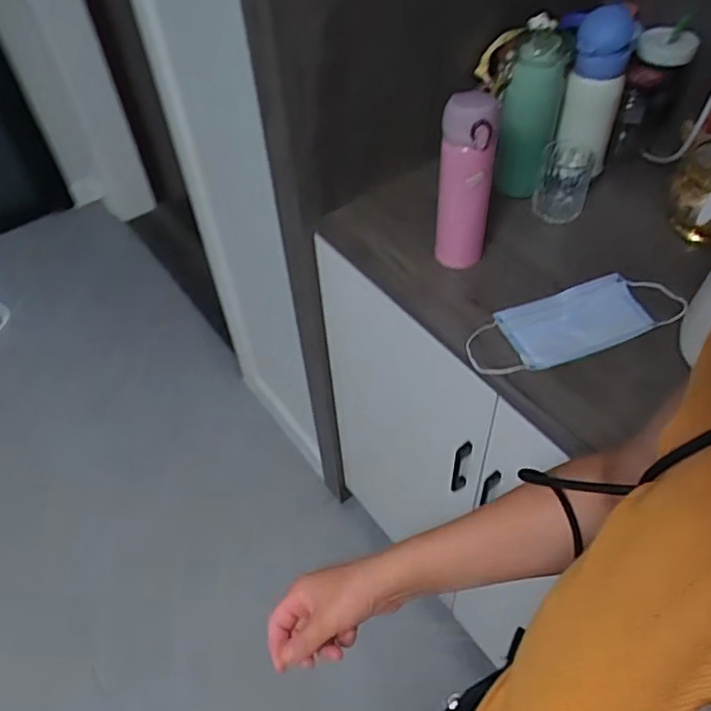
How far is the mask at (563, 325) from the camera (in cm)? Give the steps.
Opposite edges: (467, 359), (671, 291)
Actual span ≈ 25.2 cm
Span in the image = √((671 - 467)² + (359 - 291)²) = 215 px
Focal length ≈ 630 px
Distance = focal length × actual span / span in the image = 630 × 25.2 / 215 = 73.8 cm
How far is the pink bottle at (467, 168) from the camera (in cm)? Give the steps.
Opposite edges: (473, 90), (457, 269)
Actual span ≈ 21.0 cm
Span in the image = √((473 - 457)² + (269 - 90)²) = 180 px
Distance = focal length × actual span / span in the image = 630 × 21.0 / 180 = 73.5 cm
